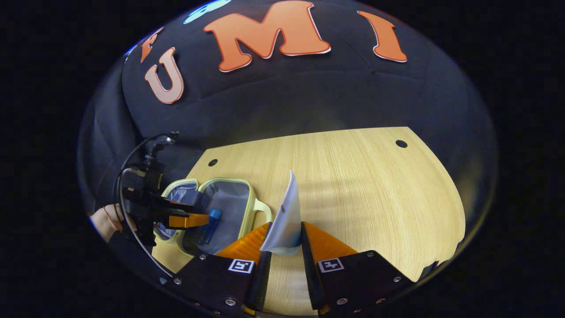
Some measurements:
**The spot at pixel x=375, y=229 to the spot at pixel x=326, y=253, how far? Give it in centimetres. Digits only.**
30.5

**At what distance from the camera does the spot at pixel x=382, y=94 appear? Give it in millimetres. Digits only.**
396

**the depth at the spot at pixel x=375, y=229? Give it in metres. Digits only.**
0.266

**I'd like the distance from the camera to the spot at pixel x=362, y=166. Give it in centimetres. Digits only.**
43.6

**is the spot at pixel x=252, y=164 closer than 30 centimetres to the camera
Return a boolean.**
False

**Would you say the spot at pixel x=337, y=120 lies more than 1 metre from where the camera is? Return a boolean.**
False

